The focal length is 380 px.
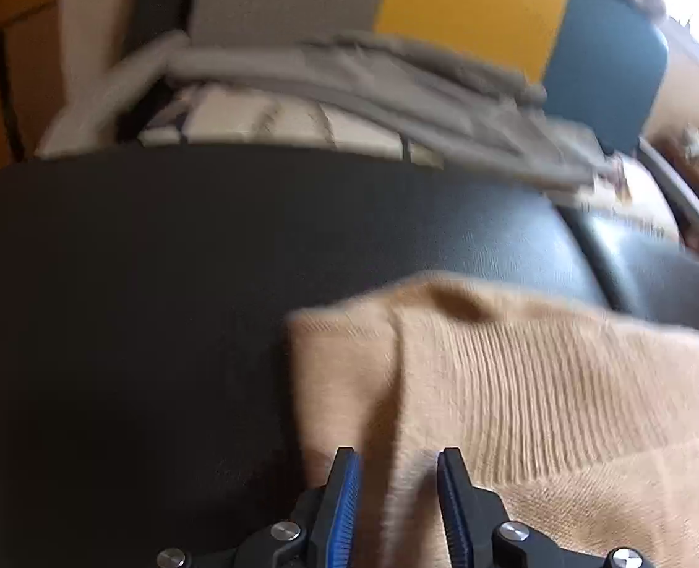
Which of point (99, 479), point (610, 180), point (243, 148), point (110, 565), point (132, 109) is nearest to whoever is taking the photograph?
point (110, 565)

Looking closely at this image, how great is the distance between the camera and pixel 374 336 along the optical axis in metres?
0.17

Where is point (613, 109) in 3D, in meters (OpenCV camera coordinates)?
(0.655, -0.502, 0.754)

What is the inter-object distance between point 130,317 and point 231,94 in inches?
19.76

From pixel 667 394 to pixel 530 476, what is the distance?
12.0 centimetres

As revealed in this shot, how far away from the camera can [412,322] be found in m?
0.17

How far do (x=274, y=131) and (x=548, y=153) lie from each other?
47.7 centimetres

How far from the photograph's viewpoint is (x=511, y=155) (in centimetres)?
58.7

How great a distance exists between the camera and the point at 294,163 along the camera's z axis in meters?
0.30

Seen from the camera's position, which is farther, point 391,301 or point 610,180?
point 610,180

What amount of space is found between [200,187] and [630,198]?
32.87 inches

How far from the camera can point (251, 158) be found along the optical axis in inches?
11.69

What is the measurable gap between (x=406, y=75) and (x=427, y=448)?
0.66 m

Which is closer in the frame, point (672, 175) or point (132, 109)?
point (132, 109)

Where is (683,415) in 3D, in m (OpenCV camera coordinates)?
(0.195, 0.067, 0.150)

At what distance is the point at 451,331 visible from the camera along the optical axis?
0.564 feet

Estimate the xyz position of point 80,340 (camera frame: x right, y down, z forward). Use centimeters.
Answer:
(-14.4, 2.2, 16.6)

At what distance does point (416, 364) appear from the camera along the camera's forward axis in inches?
6.11

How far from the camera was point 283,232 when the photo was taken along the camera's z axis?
0.788ft

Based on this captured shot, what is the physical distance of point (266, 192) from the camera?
26.8 centimetres

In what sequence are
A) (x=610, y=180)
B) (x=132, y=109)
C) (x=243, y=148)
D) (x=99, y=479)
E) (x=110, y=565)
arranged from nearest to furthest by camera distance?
(x=110, y=565) < (x=99, y=479) < (x=243, y=148) < (x=132, y=109) < (x=610, y=180)

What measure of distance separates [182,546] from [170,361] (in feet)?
0.28

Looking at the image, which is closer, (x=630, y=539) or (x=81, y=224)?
(x=630, y=539)
